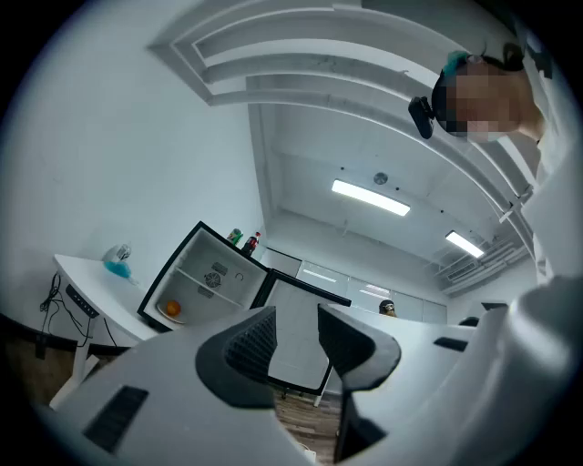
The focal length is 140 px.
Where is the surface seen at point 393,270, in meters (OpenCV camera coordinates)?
(2.386, 0.855, 2.775)

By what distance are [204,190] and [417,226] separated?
3535mm

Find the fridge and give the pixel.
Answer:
[205, 282]

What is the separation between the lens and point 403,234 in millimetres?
2542

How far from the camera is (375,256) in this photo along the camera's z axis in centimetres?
293.2

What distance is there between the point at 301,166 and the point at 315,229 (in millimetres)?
1477

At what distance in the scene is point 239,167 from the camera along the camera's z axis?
1472 millimetres

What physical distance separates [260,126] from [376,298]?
151.93 inches

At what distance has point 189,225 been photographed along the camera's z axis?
3.494 feet

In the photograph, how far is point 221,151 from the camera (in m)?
1.129

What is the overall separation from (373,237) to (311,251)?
5.043 ft

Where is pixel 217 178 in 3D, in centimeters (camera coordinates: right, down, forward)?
(-75.7, -56.1, 122.0)

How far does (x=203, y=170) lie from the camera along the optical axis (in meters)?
1.023

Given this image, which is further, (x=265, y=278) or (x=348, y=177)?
(x=348, y=177)

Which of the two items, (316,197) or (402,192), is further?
(316,197)

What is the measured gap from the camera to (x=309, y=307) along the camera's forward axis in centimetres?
56.7

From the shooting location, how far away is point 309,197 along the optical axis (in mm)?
2817

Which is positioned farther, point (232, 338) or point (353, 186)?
point (353, 186)
